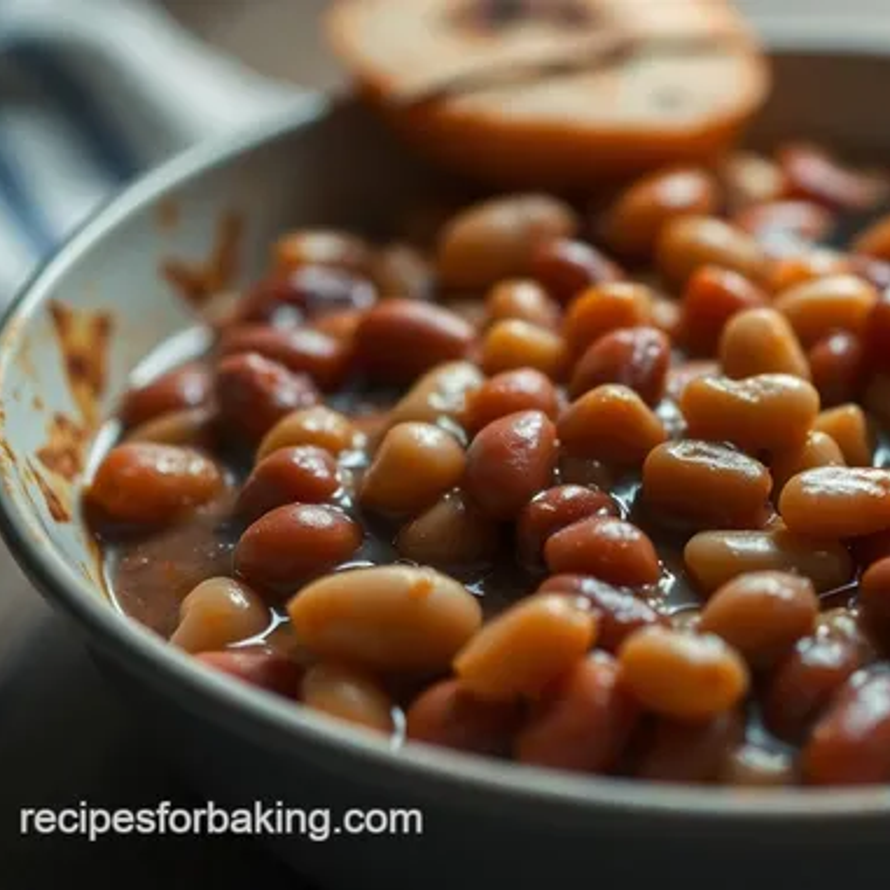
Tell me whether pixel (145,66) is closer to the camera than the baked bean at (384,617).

no

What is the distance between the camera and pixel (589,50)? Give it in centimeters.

about 34.3 cm

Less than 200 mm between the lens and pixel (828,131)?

no

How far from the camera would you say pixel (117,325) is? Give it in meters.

about 0.302 m

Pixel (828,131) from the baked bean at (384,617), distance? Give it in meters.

about 0.131 m

